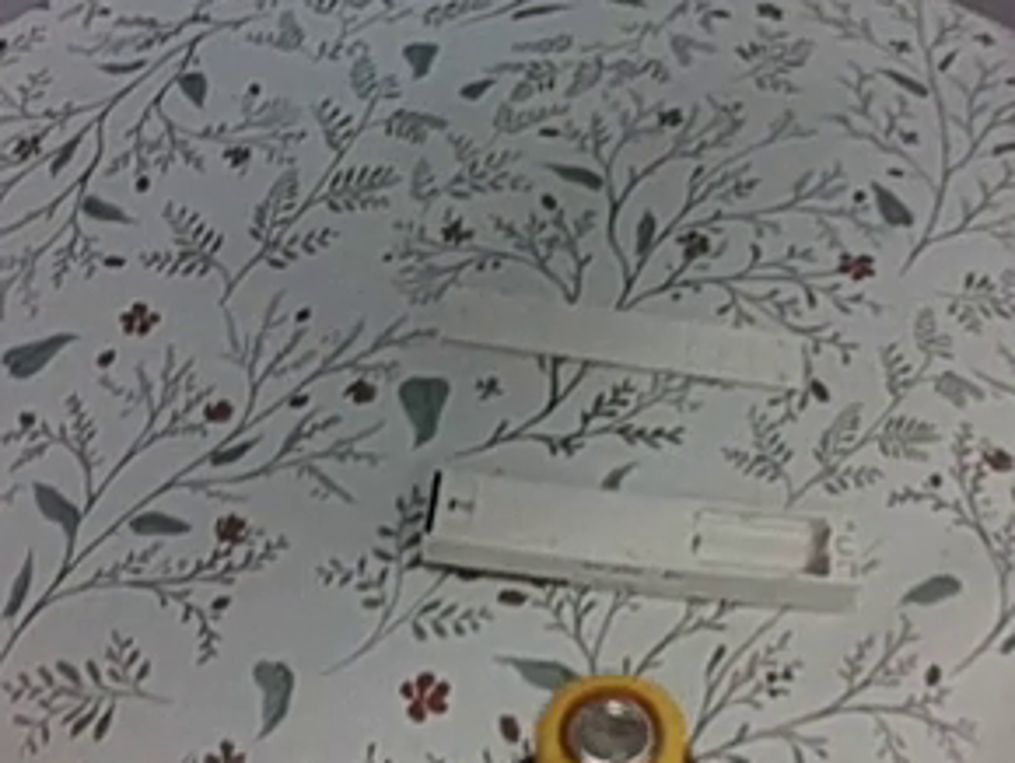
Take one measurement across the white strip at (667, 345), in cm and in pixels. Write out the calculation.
Actual span ~ 15.1 cm
Edge pixels: (439, 314), (803, 364)
Span in pixels = sqrt((803 - 439)**2 + (364 - 314)**2) = 367 px
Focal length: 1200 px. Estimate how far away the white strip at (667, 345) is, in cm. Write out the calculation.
Distance from the camera = focal length * actual span / span in pixels = 1200 * 15.1 / 367 = 49.4 cm
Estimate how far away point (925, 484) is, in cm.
44.8
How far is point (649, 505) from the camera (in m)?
0.405
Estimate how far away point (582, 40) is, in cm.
64.2
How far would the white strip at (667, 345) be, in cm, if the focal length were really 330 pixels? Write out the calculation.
Distance from the camera = focal length * actual span / span in pixels = 330 * 15.1 / 367 = 13.6 cm
